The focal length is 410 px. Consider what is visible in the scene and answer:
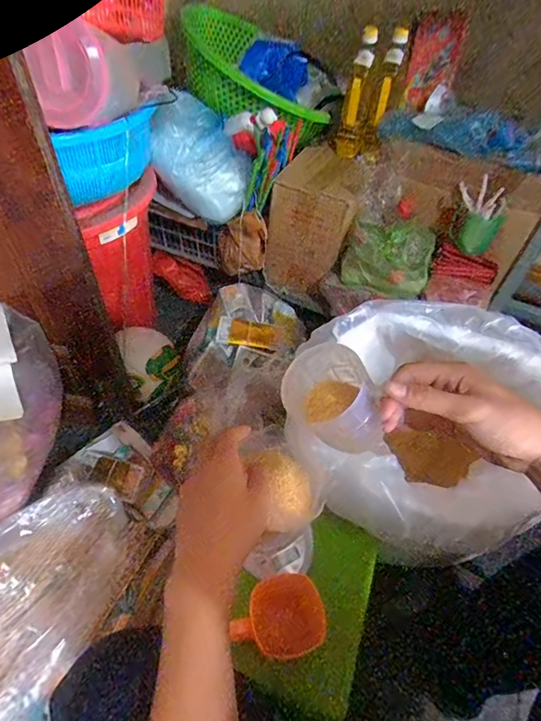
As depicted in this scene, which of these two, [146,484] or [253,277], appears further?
[253,277]

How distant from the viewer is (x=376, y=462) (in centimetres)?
49.3

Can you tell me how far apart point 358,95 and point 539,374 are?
75.3 cm

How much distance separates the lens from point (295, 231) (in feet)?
3.312

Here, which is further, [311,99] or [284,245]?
[311,99]

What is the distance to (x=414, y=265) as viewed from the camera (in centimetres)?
96.0

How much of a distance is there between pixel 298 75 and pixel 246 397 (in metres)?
1.000

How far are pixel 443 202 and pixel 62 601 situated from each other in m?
1.090

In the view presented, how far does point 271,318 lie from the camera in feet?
3.506

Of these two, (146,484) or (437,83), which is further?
(437,83)

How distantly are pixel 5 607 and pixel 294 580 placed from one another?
422 millimetres

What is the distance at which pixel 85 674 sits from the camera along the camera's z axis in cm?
34.4

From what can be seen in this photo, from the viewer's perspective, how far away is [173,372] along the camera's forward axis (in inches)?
38.30

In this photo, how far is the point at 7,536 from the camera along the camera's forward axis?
2.016 ft

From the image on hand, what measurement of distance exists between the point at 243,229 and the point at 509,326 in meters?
0.658

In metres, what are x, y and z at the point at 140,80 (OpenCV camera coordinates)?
(-0.228, -0.493, 0.725)

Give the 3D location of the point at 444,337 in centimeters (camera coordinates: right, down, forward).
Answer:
(26.3, -3.5, 62.5)

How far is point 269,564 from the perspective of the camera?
1.899ft

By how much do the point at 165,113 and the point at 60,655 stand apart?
0.984m

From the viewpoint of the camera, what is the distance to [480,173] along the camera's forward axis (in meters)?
0.884

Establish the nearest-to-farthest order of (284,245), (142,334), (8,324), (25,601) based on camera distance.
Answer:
1. (25,601)
2. (8,324)
3. (142,334)
4. (284,245)

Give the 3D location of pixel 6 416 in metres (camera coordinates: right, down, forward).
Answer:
(-0.370, 0.079, 0.579)

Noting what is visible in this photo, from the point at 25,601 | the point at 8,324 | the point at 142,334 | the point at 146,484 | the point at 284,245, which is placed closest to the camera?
the point at 25,601
